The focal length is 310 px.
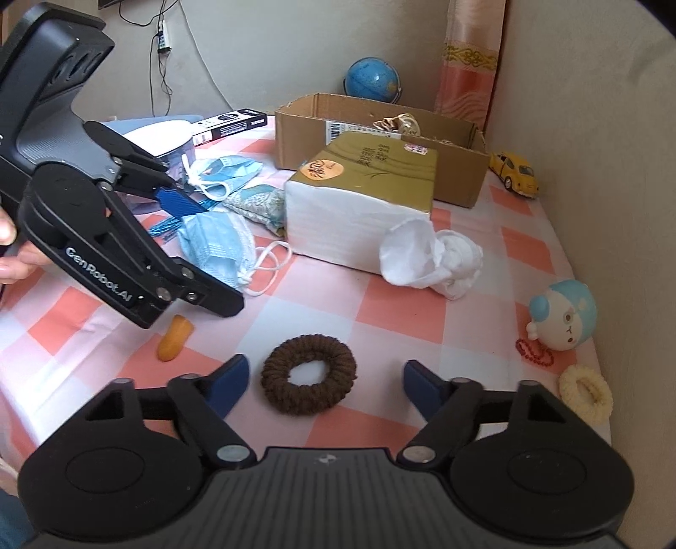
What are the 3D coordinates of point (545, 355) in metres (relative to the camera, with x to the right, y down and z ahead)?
(0.146, 0.045, 0.173)

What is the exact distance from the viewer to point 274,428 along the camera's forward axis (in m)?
0.139

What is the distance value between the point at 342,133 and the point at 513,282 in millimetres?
203

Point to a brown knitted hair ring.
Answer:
[309,374]

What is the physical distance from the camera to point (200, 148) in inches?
15.89

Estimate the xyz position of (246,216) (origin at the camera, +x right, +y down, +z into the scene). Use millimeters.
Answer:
(-72, -63, 259)

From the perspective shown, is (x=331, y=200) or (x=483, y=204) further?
(x=483, y=204)

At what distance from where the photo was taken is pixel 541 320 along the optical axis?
6.59 inches

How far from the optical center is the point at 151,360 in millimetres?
158

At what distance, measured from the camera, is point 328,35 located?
0.968m

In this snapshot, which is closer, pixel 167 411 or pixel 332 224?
pixel 167 411

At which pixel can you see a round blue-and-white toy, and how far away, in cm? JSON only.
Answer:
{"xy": [564, 317], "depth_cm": 15.4}

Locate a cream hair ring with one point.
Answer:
[585,391]

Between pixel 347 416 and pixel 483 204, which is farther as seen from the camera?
pixel 483 204

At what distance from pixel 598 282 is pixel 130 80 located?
2.101 m

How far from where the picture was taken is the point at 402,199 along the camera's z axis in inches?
7.24

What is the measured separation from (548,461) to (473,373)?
0.418 ft

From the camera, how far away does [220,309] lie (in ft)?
0.565

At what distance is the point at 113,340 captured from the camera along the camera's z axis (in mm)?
163

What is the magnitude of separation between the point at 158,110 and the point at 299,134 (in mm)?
1641
